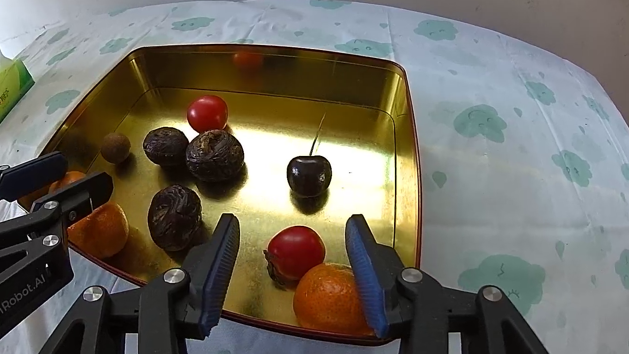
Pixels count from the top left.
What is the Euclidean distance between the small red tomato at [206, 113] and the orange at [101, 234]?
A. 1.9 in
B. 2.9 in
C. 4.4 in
C

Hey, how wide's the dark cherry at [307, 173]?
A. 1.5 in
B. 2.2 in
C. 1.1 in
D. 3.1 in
C

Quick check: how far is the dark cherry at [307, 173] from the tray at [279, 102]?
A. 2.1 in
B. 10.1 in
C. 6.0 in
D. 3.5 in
D

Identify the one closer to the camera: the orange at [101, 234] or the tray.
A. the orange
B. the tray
A

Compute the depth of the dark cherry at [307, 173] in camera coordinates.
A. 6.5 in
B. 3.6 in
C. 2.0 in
A

